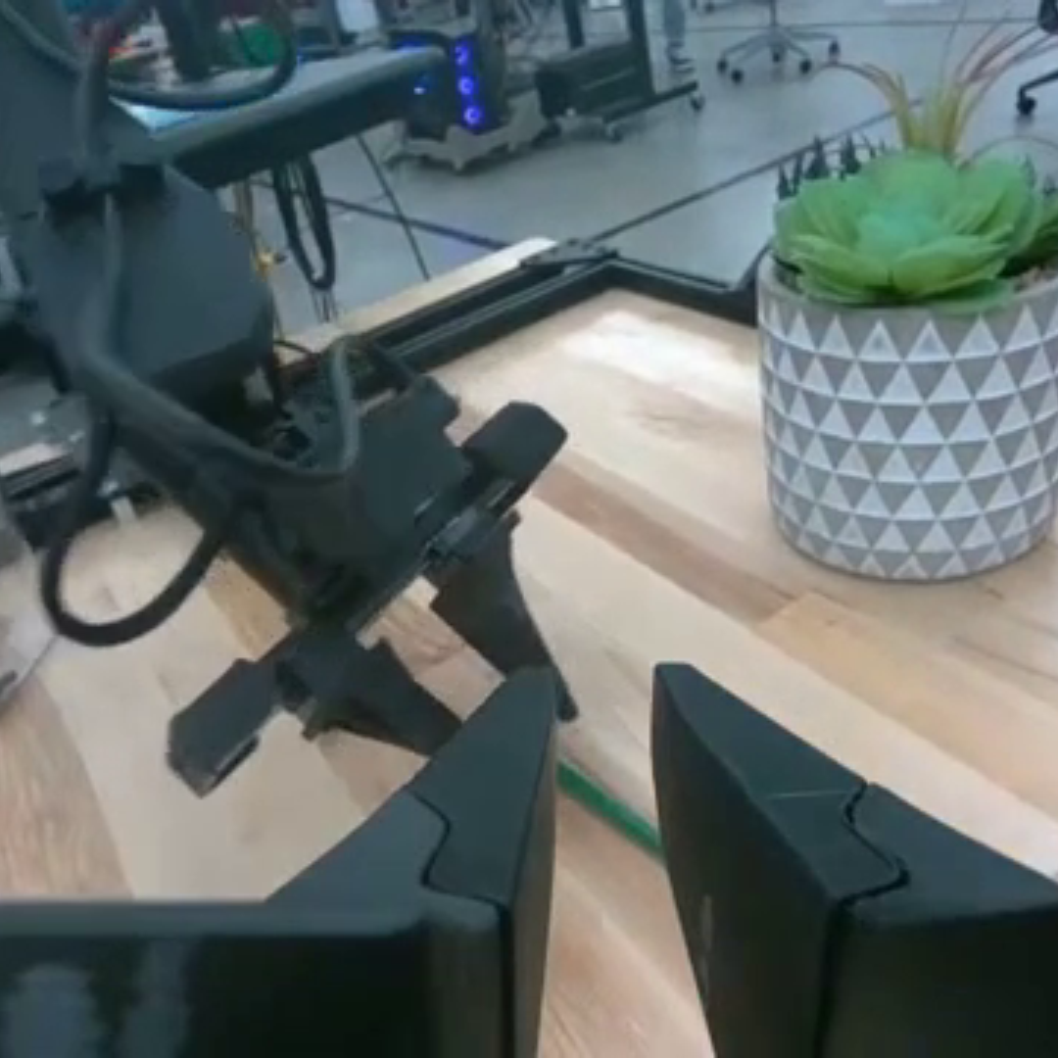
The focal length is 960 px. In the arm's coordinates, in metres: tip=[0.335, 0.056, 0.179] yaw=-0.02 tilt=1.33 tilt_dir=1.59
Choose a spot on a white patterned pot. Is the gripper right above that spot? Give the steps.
White patterned pot: pixel (924, 401)
Where the gripper would land: below the picture
Gap right in the picture: about 0.130 m
Gap up in the picture: about 0.251 m
Picture right, in the arm's axes = (cos(yaw), sin(yaw)) = (cos(-0.02), sin(-0.02)) = (1.000, -0.020)
Picture up, in the arm's axes = (-sin(yaw), cos(yaw)) = (0.020, 1.000)
Move = gap right * picture right + gap up * picture up = 0.130 * (1.000, -0.020) + 0.251 * (0.020, 1.000) = (0.135, 0.248) m
New position = tip + move = (0.335, 0.056) + (0.135, 0.248) = (0.470, 0.304) m
Length of the move = sqrt(0.135^2 + 0.248^2) = 0.282 m
Lined up (within 0.02 m)? 0.282 >= 0.02, so no
